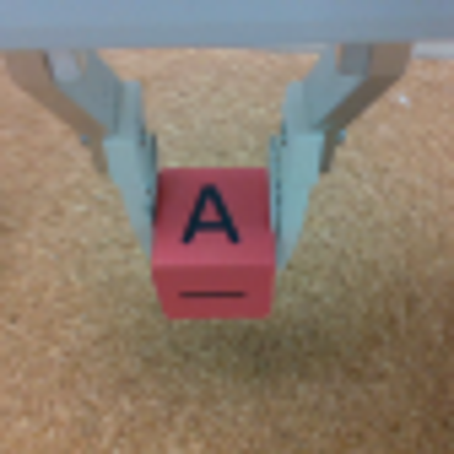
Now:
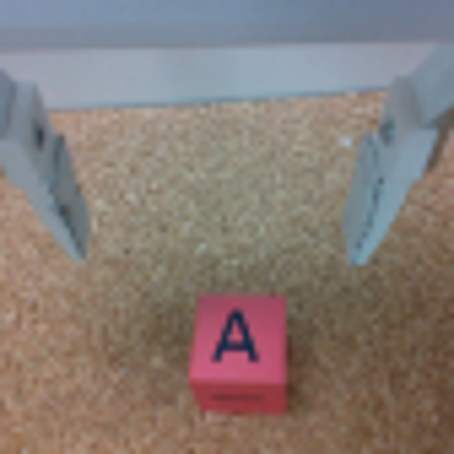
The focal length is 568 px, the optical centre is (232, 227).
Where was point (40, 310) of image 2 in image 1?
[110, 207]
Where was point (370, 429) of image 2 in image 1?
[381, 342]
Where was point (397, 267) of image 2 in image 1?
[430, 215]
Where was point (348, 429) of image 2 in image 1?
[362, 339]
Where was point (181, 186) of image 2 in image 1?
[245, 121]
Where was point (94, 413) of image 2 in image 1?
[147, 294]
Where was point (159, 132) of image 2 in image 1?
[232, 72]
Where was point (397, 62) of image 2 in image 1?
out of view
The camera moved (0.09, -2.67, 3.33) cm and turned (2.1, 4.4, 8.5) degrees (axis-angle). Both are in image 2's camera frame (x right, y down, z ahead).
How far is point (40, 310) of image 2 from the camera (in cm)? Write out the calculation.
Match in image 1: (110, 207)
Lens distortion: small
Without the rotation = (110, 207) rotated by (-2.1, -4.4, -8.5) degrees = (64, 249)
Disparity in y = 249 - 310 = -61 px
Pixels from centre = 249 - 227 = 22 px
Depth = (focal length * move down - pixels from centre * move ahead) / disparity = (568 * (-2.67) - 22 * 3.33) / (-61) = (-1516.56 - 73.26) / (-61) = -1589.82 / (-61) = 26.1 cm
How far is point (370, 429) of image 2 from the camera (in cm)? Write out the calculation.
Match in image 1: (381, 342)
Lens distortion: small
Without the rotation = (381, 342) rotated by (-2.1, -4.4, -8.5) degrees = (353, 342)
Disparity in y = 342 - 429 = -87 px
Pixels from centre = 342 - 227 = 115 px
Depth = (focal length * move down - pixels from centre * move ahead) / disparity = (568 * (-2.67) - 115 * 3.33) / (-87) = (-1516.56 - 382.95) / (-87) = -1899.51 / (-87) = 21.8 cm
